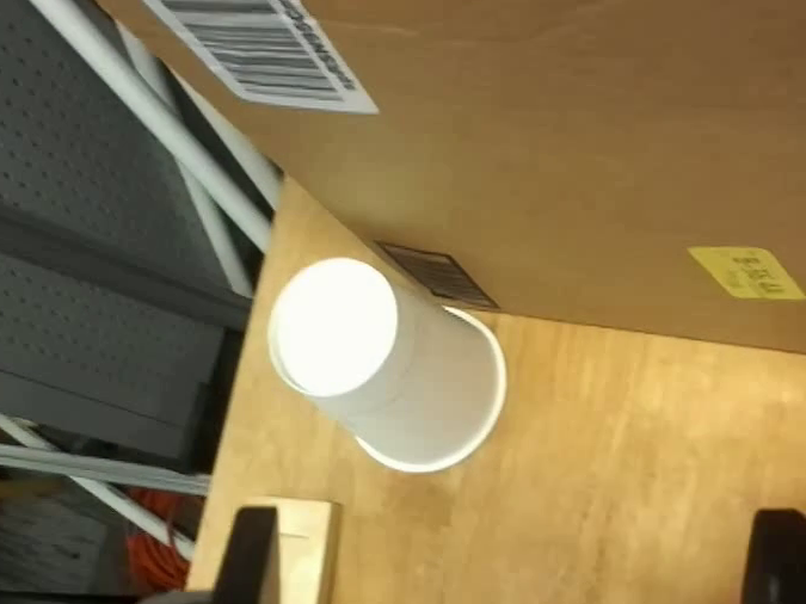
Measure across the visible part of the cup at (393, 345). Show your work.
Actual size ≈ 6.7 cm
Opposite edges: (351, 431), (419, 295)
Size in the image = √((419 - 351)² + (431 - 295)²) = 152 px
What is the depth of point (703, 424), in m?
0.392
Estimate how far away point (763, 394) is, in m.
0.384
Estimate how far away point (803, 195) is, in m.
0.229
